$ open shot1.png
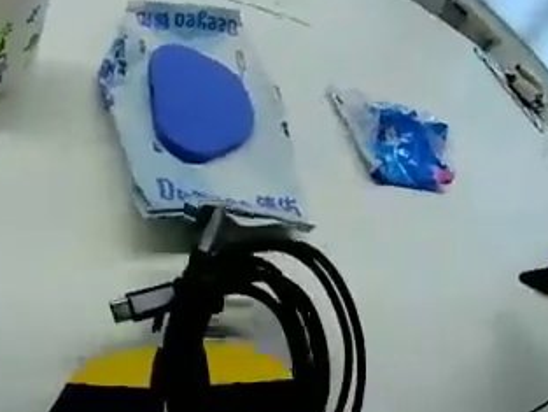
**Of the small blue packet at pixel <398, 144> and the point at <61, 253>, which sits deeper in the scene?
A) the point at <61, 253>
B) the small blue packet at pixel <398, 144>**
B

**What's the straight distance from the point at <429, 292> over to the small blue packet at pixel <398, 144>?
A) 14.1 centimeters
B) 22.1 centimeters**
A

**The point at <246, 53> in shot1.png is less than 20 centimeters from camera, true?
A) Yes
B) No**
B

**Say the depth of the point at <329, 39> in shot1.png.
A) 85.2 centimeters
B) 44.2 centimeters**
B

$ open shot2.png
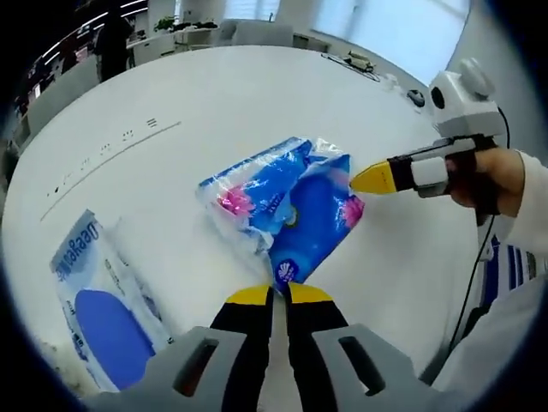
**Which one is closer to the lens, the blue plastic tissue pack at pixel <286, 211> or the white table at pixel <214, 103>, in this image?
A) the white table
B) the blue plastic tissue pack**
B

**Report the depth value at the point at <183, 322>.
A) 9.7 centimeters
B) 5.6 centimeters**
A

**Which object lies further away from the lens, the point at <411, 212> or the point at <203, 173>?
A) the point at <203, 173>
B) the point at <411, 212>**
B

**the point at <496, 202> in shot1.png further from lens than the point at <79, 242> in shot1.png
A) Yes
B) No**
A

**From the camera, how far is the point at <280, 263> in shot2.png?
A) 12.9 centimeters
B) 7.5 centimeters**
A

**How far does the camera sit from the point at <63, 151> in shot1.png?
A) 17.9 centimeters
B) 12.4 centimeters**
A

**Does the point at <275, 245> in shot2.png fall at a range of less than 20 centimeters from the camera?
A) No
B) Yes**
B

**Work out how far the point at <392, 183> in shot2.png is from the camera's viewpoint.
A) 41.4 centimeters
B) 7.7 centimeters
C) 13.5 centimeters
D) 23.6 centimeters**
C

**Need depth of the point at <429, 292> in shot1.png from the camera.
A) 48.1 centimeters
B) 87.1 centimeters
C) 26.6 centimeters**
C

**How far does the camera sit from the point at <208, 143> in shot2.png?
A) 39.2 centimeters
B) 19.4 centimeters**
B

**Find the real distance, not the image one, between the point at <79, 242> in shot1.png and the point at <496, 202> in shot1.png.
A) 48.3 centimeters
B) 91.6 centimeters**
A

